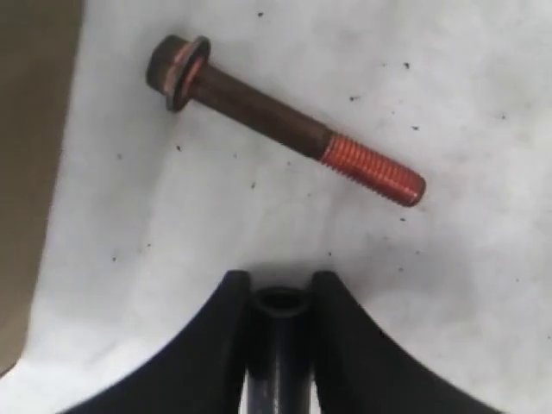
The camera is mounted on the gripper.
In this image, the depth of the flanged bolt at (276, 116) is roughly 10.3cm.
In this image, the depth of the dark sleeve at (280, 346) is roughly 10.2cm.
In this image, the depth of point (291, 114) is roughly 10.4cm.
In this image, the depth of point (240, 316) is roughly 9.3cm.
In this image, the depth of point (307, 28) is roughly 10.9cm.
In this image, the depth of point (193, 199) is roughly 12.1cm.
The direct distance between the flanged bolt at (276, 116) and the dark sleeve at (280, 346) works out to 5.5cm.
Between point (94, 139) and point (232, 297), the more distant from the lens is point (94, 139).
